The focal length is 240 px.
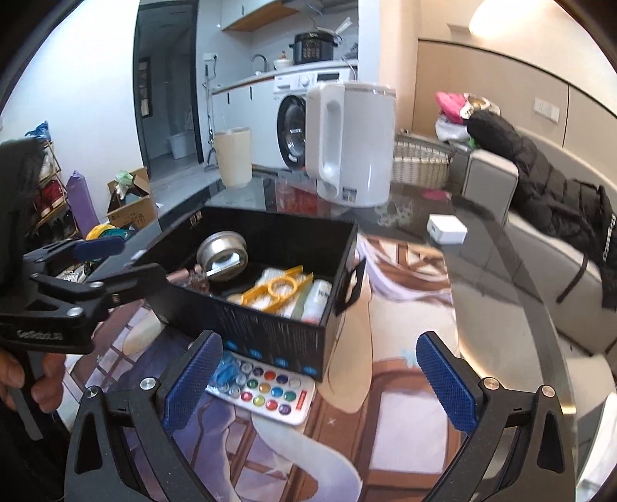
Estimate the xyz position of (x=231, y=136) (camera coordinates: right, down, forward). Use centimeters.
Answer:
(-17.6, -26.0, 39.5)

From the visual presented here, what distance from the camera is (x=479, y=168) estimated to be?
60.5 centimetres

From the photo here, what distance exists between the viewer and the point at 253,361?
17.0 cm

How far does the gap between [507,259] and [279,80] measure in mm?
1556

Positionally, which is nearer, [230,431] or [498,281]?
[230,431]

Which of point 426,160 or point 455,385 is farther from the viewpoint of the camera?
point 426,160

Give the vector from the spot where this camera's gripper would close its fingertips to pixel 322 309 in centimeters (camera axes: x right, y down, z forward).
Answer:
(0.1, -0.1, 6.6)

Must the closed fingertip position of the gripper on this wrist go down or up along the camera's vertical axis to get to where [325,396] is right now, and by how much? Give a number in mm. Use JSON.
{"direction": "down", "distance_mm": 58}

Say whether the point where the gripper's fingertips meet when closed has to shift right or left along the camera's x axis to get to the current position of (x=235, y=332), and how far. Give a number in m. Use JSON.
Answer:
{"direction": "left", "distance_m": 0.058}

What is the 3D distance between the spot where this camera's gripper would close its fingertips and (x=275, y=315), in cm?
2.8

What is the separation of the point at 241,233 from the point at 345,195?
0.22 m

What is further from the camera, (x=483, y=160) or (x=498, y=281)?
(x=483, y=160)

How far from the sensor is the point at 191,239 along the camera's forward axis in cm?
22.6

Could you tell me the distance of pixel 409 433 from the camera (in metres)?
0.13

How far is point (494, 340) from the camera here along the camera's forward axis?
0.19m

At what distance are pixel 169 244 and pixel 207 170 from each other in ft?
7.95

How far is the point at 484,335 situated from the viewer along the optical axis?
0.637 feet

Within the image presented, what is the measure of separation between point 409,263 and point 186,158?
3.40m

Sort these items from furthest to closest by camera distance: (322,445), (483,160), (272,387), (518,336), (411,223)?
(483,160)
(411,223)
(518,336)
(272,387)
(322,445)

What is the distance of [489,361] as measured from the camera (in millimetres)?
170

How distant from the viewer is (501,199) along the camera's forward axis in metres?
0.60

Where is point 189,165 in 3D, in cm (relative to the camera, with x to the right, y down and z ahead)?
(-144.3, -113.3, 216.6)

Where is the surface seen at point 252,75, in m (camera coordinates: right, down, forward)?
(-0.750, -2.134, 1.907)

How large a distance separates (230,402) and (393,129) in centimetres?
43.9

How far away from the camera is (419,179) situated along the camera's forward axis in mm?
840

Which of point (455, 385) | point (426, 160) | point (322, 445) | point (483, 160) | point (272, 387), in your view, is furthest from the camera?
point (426, 160)

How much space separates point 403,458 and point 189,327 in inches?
7.65
